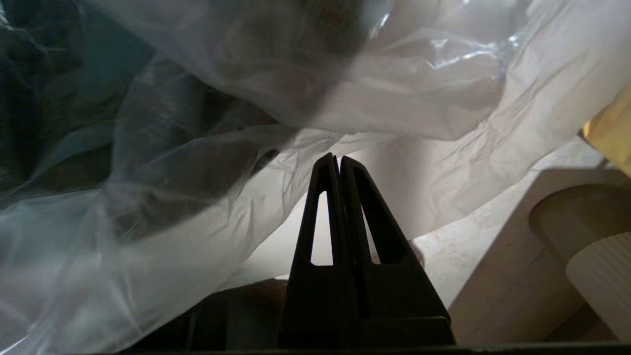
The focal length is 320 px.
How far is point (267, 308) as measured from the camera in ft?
1.96

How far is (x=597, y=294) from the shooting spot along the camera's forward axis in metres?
0.46

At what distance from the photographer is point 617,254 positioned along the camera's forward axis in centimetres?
44.1

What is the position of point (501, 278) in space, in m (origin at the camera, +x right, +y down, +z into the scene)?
(0.405, 0.217, 0.692)

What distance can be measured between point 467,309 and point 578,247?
348mm

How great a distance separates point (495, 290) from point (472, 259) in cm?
16.1

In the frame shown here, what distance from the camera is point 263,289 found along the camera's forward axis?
1.988ft

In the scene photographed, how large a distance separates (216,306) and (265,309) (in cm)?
10.3

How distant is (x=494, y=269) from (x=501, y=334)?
310mm

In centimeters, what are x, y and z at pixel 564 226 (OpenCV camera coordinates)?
(40.1, 7.6, 50.8)

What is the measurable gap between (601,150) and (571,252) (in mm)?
170

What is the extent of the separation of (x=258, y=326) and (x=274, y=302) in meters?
0.07

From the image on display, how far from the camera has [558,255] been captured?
518 millimetres

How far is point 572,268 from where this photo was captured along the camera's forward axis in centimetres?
48.7

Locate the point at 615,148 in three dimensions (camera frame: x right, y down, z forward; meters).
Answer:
(0.377, -0.039, 0.397)

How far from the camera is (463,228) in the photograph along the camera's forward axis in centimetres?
57.3

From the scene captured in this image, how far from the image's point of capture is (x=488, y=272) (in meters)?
0.67

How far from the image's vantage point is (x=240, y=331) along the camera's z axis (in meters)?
0.51
